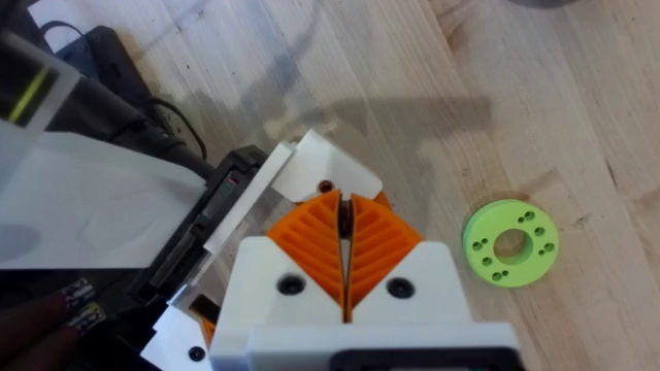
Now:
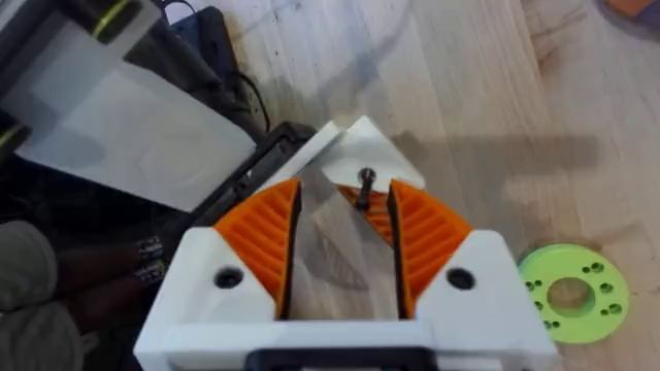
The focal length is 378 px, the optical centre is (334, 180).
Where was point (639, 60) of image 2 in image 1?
[530, 26]
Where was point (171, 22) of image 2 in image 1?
[58, 51]
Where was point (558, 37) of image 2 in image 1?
[460, 14]
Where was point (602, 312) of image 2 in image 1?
[540, 253]
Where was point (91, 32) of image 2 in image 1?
[7, 118]
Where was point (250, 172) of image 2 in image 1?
[205, 211]
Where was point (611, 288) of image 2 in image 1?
[542, 230]
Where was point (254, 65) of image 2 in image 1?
[165, 83]
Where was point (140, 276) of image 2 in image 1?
[75, 326]
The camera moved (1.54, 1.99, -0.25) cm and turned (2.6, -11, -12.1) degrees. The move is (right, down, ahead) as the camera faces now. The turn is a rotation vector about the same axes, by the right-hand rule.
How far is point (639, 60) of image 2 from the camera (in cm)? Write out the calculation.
Same point in image 1: (530, 26)
Lens distortion: small
With the camera's turn undone = (530, 26) rotated by (-2.6, 11, 12.1) degrees = (660, 83)
Disparity in y = 83 - 60 = 23 px
Pixels from centre = 83 - 180 = -97 px
Depth = (focal length * move down - pixels from centre * move ahead) / disparity = (378 * 1.99 - (-97) * (-0.25)) / 23 = (752.22 - 24.25) / 23 = 727.97 / 23 = 31.7 cm
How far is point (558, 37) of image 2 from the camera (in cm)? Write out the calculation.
Same point in image 1: (460, 14)
Lens distortion: small
With the camera's turn undone = (460, 14) rotated by (-2.6, 11, 12.1) degrees = (578, 59)
Disparity in y = 59 - 37 = 22 px
Pixels from centre = 59 - 180 = -121 px
Depth = (focal length * move down - pixels from centre * move ahead) / disparity = (378 * 1.99 - (-121) * (-0.25)) / 22 = (752.22 - 30.25) / 22 = 721.97 / 22 = 32.8 cm
